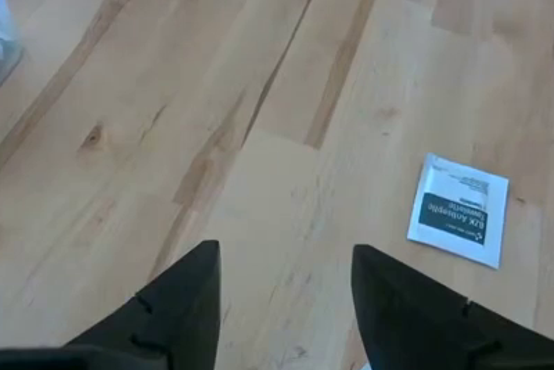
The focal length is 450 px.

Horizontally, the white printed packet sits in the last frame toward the right.
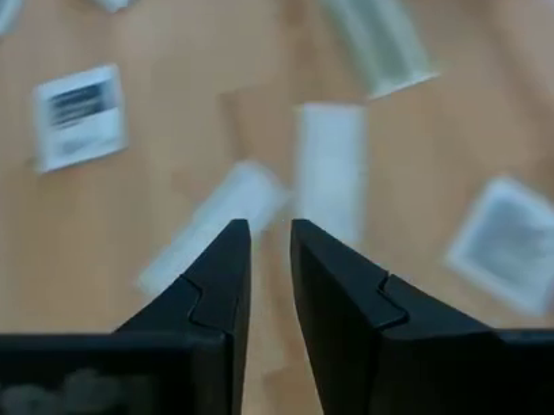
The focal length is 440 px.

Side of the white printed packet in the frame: left.
